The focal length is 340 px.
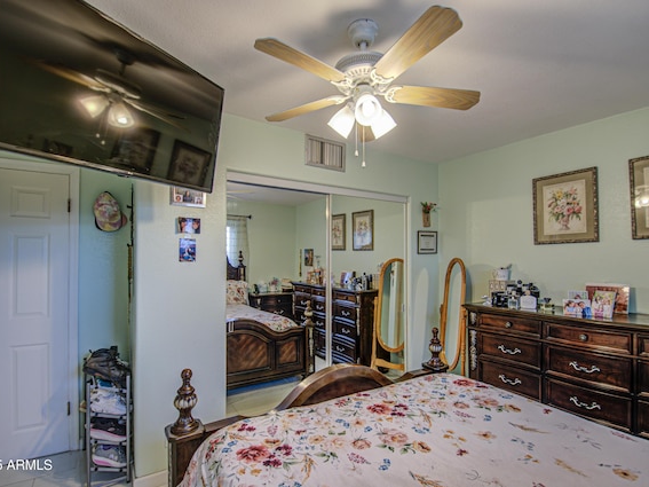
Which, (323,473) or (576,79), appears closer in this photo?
(323,473)

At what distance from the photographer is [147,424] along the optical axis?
222 centimetres

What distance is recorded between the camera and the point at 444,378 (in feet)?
6.27

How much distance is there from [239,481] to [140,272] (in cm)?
156

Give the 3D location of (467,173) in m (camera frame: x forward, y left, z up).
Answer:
(3.53, -1.51, 0.73)

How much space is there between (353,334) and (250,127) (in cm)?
207

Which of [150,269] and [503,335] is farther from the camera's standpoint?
[503,335]

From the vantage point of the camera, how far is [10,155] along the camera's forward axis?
254 centimetres

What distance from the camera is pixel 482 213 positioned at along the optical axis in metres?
3.39

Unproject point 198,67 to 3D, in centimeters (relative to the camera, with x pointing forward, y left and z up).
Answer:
(194, 70, 99)

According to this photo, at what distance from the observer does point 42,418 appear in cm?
255

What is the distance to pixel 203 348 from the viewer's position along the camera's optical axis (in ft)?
7.88

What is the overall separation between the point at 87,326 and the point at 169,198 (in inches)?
49.4

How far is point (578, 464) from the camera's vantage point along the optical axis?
3.64ft

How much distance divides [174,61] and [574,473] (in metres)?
2.17

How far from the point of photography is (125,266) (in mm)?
2782

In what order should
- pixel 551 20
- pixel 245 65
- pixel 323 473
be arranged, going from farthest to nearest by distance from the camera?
1. pixel 245 65
2. pixel 551 20
3. pixel 323 473

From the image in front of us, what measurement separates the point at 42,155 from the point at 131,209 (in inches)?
58.7

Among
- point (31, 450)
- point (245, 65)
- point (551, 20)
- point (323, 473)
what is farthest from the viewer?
point (31, 450)

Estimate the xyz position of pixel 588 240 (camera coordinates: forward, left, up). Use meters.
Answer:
(2.63, -2.10, 0.03)

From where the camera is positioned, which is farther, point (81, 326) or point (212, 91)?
point (81, 326)

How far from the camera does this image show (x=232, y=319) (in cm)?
261

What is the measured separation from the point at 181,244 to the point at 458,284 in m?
2.72
